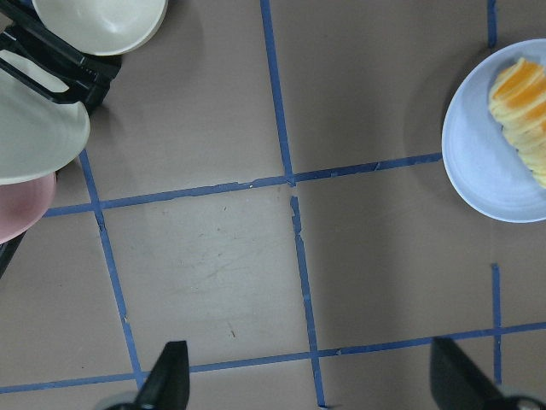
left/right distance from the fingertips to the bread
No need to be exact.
Right 9 inches.
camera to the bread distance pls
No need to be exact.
~16 inches.
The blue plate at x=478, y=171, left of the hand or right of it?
Right.
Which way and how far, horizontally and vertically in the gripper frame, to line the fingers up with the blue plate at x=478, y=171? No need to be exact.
Right 9 inches / up 3 inches.
